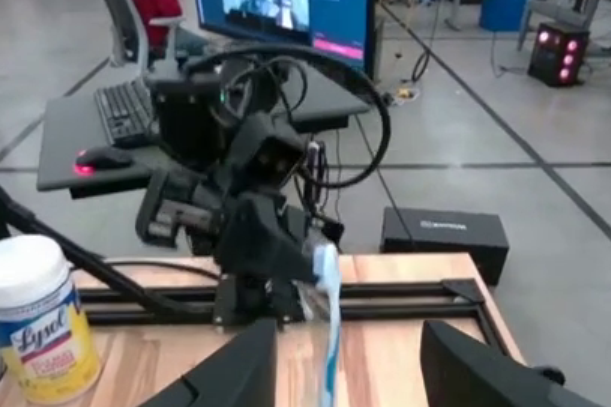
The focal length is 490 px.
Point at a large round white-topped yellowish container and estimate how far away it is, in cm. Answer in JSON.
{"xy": [24, 293], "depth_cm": 55.2}
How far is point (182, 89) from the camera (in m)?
0.383
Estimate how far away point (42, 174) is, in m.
1.046
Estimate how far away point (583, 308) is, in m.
2.148
